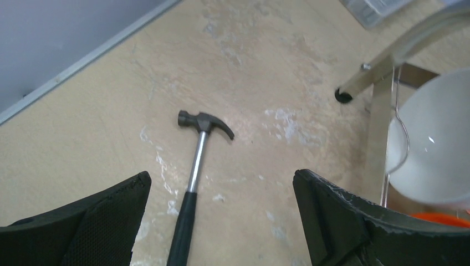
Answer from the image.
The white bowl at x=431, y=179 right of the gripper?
Yes.
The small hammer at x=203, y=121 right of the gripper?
No.
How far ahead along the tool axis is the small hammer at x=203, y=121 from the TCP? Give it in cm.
10.5 centimeters more.
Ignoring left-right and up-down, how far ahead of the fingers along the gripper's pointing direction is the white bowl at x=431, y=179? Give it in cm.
Around 2.7 centimeters to go.
